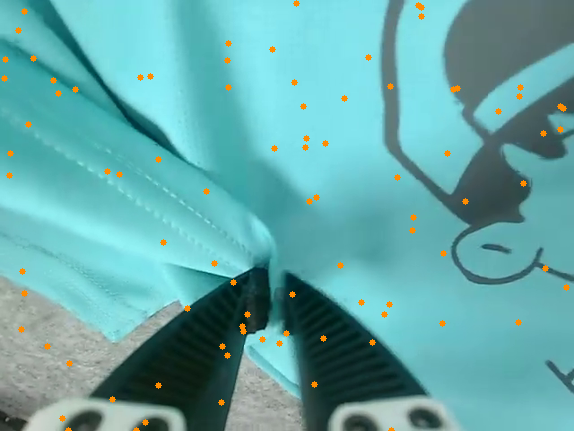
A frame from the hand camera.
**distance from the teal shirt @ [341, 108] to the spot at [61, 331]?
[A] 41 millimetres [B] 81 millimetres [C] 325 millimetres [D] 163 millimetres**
[D]

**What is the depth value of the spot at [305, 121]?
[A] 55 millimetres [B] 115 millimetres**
[B]

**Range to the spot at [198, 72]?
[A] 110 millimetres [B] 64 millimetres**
[A]

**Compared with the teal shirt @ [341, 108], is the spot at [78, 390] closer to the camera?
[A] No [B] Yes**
[A]

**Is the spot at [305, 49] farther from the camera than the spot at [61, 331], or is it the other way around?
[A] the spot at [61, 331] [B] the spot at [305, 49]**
[A]

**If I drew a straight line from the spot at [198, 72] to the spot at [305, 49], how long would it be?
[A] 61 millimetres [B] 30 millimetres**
[B]

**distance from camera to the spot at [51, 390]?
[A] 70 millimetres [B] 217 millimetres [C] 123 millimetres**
[B]

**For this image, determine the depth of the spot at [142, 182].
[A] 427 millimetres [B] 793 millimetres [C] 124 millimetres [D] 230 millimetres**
[C]

